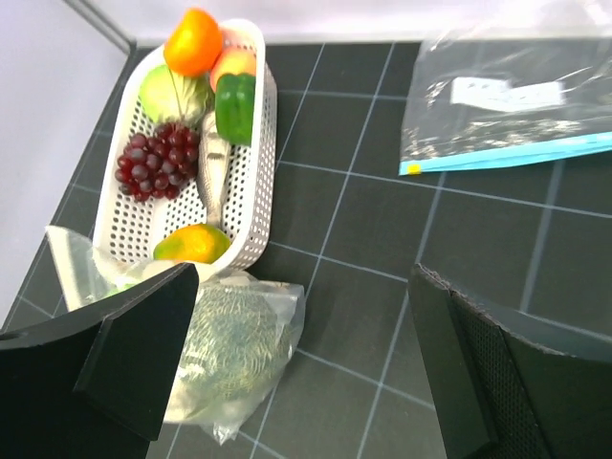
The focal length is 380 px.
<question>When you look at this picture and think about how far things are from the camera, which would you say is nearer, point (144, 145) or point (544, 122)?
A) point (544, 122)
B) point (144, 145)</question>
<answer>A</answer>
<question>Is point (398, 322) nearer than 70 centimeters to the camera or not?
A) Yes
B) No</question>
<answer>A</answer>
<question>Estimate how far from the lens point (4, 175) is.
A) 15 centimeters
B) 64 centimeters
C) 24 centimeters
D) 39 centimeters</question>
<answer>B</answer>
